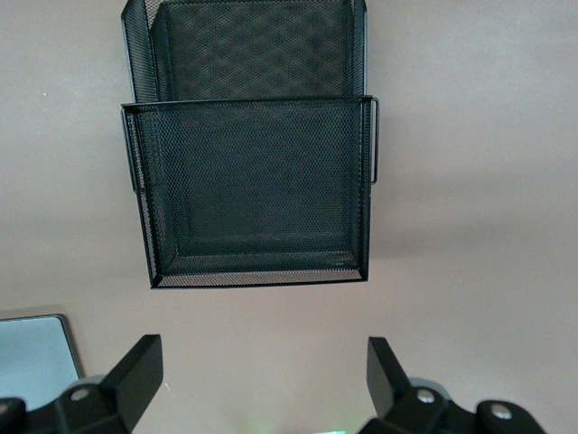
(1) Does the robot need to move its hand up or down, as its camera sees things, to point at the basket located at 254,187?
Solution: up
(2) What lateral offset separates the basket located at 254,187 from the gripper's fingertips?
Solution: left: 39 millimeters
(3) Tell me how much farther the gripper must advance to line up with the basket located at 254,187.
Solution: 346 millimeters
